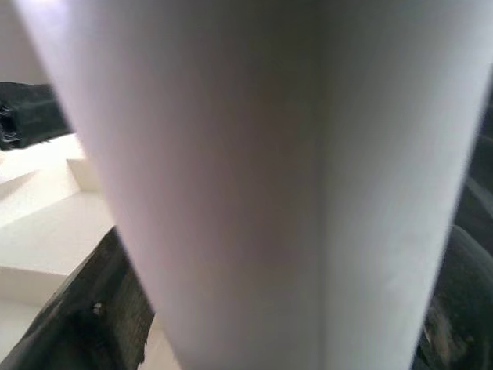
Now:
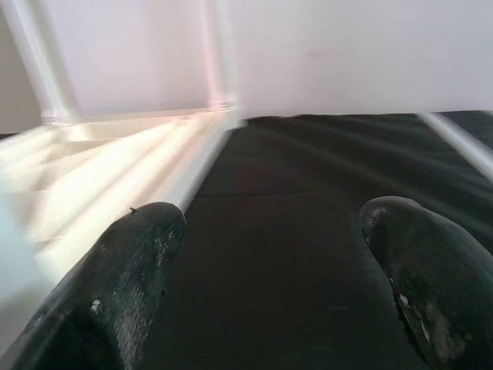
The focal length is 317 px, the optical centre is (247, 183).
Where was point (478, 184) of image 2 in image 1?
out of view
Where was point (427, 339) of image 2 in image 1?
on the gripper
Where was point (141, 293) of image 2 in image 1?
on the gripper
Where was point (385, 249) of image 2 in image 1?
on the gripper
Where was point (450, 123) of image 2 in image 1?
out of view
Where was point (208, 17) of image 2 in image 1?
out of view
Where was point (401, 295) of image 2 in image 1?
on the gripper
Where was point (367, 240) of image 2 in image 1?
on the gripper
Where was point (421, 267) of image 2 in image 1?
on the gripper
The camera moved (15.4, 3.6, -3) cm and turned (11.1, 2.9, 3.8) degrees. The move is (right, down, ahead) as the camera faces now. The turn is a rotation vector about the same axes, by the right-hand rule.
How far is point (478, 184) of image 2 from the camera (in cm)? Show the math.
Match in image 1: out of view, so can't triangulate
Depth by eye ≈ 32.4 cm
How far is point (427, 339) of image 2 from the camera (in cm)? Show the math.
Match in image 1: it moves with the camera, so can't triangulate
Depth by eye ≈ 6.7 cm
